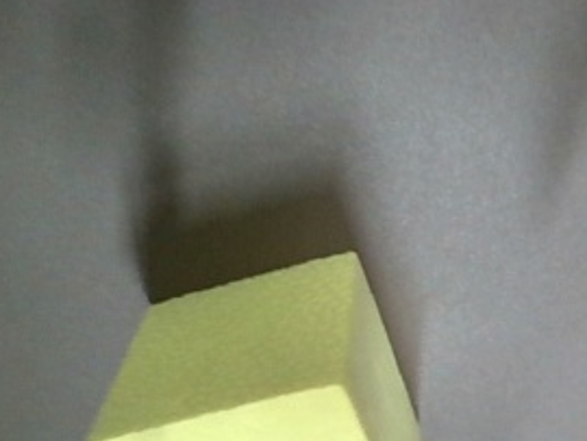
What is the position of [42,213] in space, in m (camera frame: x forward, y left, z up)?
(0.230, 0.062, 0.001)

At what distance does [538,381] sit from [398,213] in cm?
6.8

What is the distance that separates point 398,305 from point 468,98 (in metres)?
0.06

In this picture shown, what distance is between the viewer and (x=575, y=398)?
0.24 m

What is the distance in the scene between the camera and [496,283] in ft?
0.74

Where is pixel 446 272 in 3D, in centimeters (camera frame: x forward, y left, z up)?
(22.5, -4.1, -1.4)

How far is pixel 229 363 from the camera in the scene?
7.80 inches

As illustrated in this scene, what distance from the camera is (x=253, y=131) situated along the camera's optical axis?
0.21 metres

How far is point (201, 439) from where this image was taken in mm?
187

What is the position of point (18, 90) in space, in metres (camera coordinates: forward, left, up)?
(0.216, 0.062, 0.029)

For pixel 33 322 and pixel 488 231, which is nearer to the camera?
pixel 488 231

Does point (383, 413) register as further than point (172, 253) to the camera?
No

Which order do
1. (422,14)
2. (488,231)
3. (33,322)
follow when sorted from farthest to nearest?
(33,322), (488,231), (422,14)

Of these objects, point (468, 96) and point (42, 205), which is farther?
point (42, 205)

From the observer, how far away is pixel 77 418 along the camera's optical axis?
0.26 m

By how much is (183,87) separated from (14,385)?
4.20 inches

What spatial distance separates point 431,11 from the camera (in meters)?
0.20

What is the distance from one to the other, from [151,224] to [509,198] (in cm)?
9.2

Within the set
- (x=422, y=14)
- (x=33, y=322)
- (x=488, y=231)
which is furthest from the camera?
(x=33, y=322)

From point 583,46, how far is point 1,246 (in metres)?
0.15

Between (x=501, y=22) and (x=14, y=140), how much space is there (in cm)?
11.9

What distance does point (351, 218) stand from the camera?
221mm

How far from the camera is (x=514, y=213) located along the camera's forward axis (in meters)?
0.21
